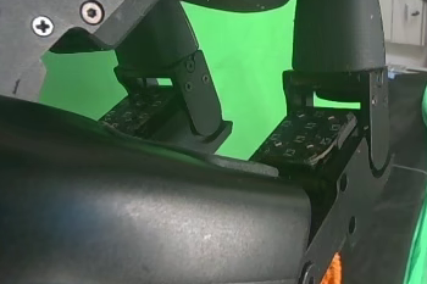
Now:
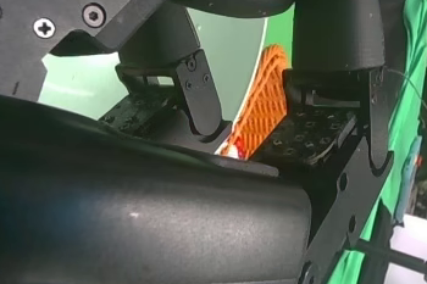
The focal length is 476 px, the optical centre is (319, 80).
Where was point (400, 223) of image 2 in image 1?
out of view
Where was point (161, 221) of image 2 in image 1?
on the gripper
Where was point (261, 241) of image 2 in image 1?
moved
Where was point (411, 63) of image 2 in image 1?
out of view
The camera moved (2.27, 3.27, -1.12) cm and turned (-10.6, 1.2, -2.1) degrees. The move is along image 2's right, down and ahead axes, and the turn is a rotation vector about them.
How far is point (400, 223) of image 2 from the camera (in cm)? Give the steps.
Same point in image 1: out of view, so can't triangulate
Estimated depth: about 197.9 cm
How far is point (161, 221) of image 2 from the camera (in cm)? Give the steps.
Same point in image 1: it moves with the camera, so can't triangulate
Estimated depth: about 8.0 cm
